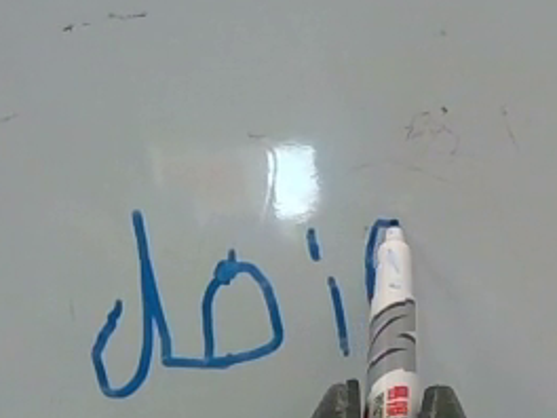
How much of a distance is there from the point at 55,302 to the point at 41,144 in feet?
0.135

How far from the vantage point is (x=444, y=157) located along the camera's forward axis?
0.641 ft

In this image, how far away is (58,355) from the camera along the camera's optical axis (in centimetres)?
23.0

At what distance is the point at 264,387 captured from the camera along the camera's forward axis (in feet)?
0.726

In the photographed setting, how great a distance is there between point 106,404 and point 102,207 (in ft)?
0.182

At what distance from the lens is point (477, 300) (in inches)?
7.99

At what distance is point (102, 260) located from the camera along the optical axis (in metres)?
0.220

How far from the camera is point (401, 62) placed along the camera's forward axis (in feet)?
0.628

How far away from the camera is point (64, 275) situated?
0.731 feet

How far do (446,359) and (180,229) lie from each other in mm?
75

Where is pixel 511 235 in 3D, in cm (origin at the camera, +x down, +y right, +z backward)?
(0.6, 5.7, -19.7)

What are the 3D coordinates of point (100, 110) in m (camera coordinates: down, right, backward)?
(-0.022, -0.041, -0.209)

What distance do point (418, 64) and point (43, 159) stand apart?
0.093 meters

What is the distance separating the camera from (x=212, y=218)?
0.211 metres

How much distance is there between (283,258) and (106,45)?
64 millimetres

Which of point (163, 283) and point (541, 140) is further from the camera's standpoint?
point (163, 283)

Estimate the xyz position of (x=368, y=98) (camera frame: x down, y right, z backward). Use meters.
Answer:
(-0.025, 0.021, -0.195)

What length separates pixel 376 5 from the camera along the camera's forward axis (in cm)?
18.9

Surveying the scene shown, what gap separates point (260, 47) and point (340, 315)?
0.068 m
